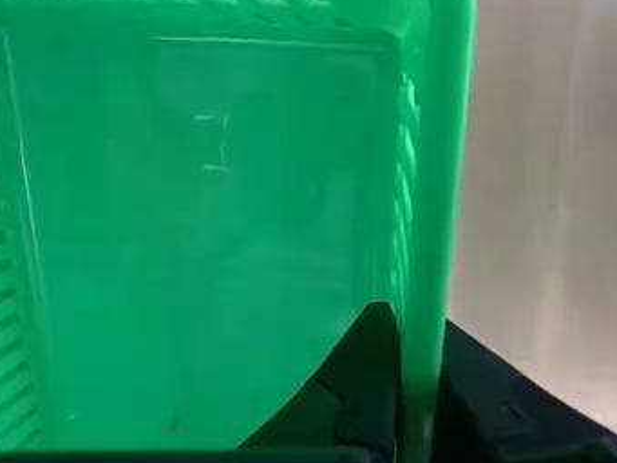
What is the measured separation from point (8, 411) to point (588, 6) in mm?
205

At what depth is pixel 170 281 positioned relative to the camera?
17.2 centimetres

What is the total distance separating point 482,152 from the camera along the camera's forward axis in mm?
172

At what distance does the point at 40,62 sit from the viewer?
16.0cm

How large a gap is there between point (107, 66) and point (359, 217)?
7.7 cm

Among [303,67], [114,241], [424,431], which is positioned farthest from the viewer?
[114,241]

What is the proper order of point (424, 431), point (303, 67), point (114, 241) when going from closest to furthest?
point (424, 431) → point (303, 67) → point (114, 241)

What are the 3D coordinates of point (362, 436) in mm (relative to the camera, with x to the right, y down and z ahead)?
(6, 21, 60)

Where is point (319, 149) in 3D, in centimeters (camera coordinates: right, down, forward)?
(0.3, -2.2, 15.5)

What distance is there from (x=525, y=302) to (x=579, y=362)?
2.9 cm

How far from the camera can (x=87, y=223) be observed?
171mm

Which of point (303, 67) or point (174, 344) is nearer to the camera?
point (303, 67)

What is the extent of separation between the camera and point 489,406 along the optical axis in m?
0.067

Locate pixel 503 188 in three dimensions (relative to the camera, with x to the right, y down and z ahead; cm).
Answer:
(5.9, -1.3, 17.5)

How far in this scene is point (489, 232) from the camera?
17.8 cm

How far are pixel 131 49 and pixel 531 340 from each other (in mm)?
148

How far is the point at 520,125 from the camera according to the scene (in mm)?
169

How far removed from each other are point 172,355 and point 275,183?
6.2 centimetres

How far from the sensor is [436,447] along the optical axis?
7.9 cm

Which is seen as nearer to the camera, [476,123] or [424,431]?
[424,431]

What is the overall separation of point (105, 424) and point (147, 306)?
4.4 centimetres

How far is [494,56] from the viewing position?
164 mm

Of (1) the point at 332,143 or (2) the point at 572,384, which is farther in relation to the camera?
(2) the point at 572,384
